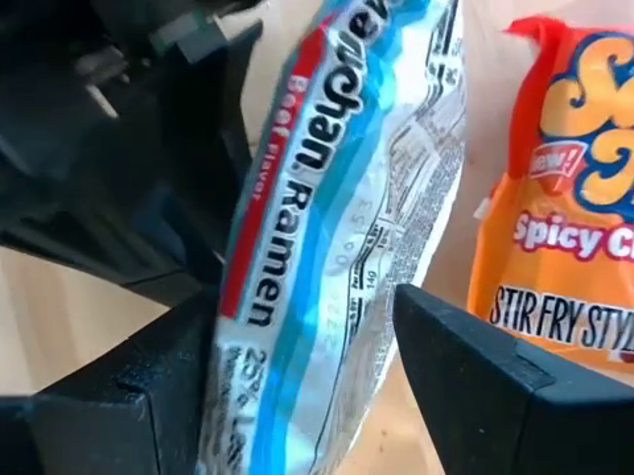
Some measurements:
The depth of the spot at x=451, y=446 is 0.085 m.
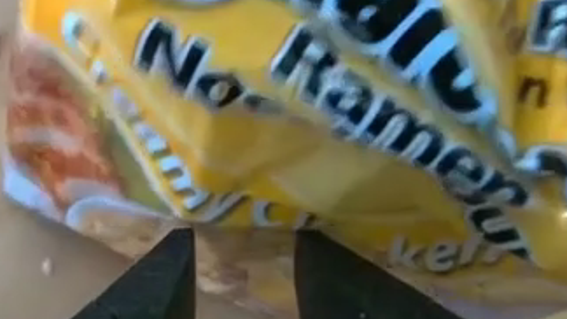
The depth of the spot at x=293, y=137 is 0.079 m.
